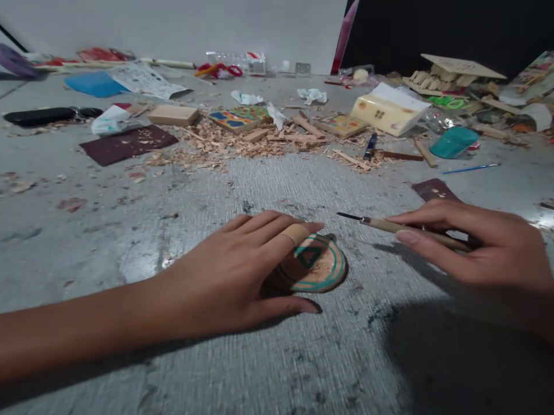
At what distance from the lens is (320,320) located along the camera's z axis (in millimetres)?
176

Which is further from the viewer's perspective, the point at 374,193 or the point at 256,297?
the point at 374,193

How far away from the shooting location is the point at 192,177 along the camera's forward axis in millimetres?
301

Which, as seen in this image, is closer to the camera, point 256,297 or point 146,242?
point 256,297

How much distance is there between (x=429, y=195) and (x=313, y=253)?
237mm

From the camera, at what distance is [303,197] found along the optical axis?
272 mm

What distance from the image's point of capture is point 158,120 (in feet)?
1.246

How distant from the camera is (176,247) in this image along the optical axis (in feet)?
0.761

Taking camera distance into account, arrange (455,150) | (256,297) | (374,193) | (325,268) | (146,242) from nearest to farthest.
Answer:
(256,297)
(325,268)
(146,242)
(374,193)
(455,150)

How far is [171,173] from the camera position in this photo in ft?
1.006

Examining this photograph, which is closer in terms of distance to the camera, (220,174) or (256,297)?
(256,297)

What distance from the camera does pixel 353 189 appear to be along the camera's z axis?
283 mm

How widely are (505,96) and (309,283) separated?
1.143 m

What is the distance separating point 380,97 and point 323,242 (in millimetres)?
437

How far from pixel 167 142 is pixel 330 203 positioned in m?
0.308

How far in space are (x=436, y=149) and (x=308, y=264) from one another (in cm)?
42.2

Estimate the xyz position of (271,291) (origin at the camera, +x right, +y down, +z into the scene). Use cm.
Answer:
(-0.4, 11.5, 19.8)

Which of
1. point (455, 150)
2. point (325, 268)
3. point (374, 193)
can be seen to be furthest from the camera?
point (455, 150)

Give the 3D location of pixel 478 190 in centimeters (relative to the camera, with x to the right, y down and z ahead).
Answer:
(36.3, -4.1, 28.1)

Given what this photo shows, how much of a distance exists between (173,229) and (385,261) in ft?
0.851

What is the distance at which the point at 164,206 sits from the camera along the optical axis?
0.268m

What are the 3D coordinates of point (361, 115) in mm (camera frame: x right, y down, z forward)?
(193, -281, 396)

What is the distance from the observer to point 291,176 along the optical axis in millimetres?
302
